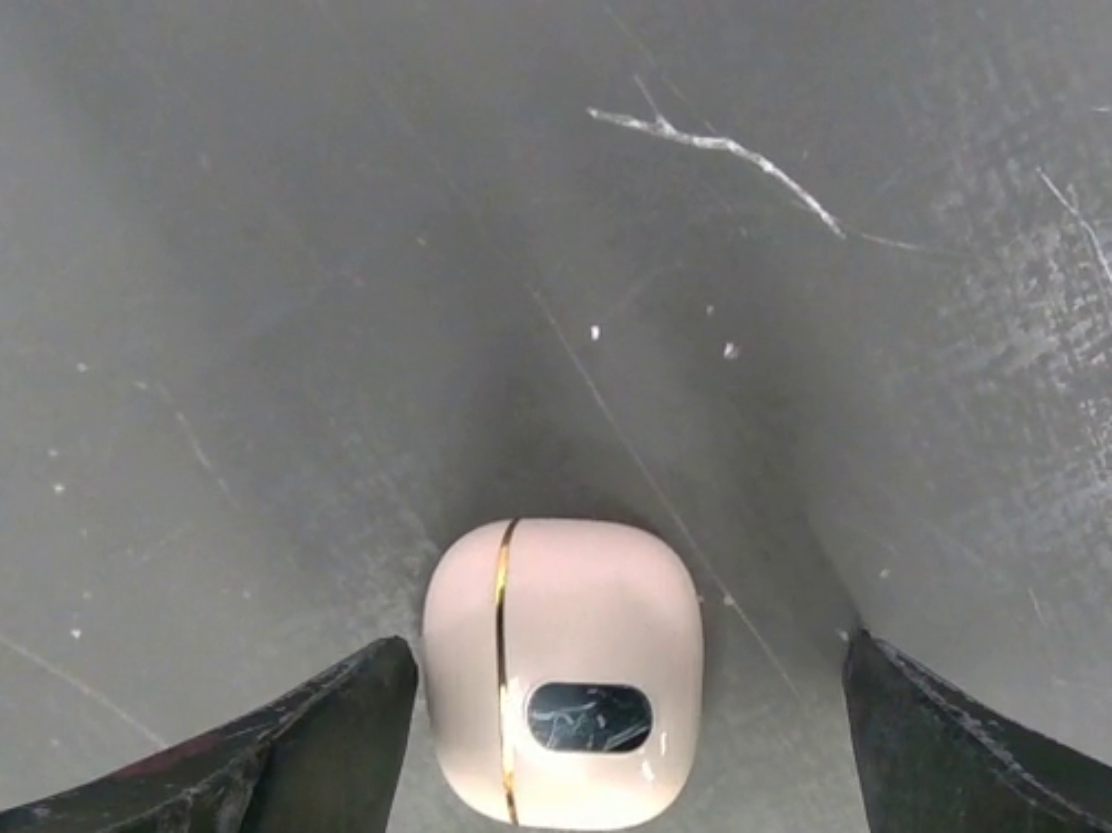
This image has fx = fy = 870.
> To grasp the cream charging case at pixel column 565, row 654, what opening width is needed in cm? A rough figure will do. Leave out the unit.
4
